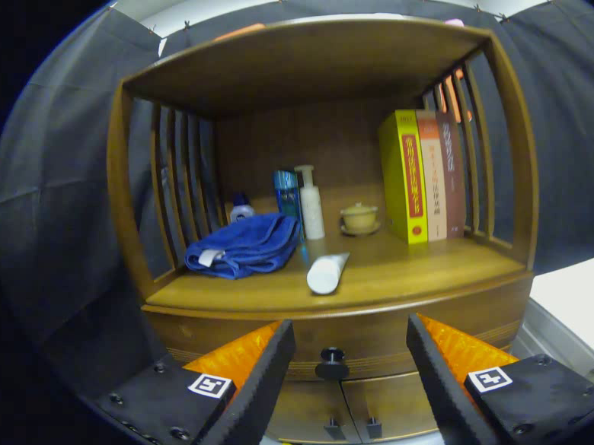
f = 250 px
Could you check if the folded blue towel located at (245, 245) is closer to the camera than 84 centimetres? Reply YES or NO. YES
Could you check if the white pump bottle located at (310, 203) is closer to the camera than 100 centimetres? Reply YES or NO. YES
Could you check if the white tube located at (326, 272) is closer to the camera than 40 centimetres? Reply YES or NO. YES
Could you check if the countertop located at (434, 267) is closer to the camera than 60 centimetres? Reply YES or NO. YES
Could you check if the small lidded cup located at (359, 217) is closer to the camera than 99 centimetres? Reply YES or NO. YES
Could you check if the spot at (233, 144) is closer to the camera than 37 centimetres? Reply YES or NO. NO
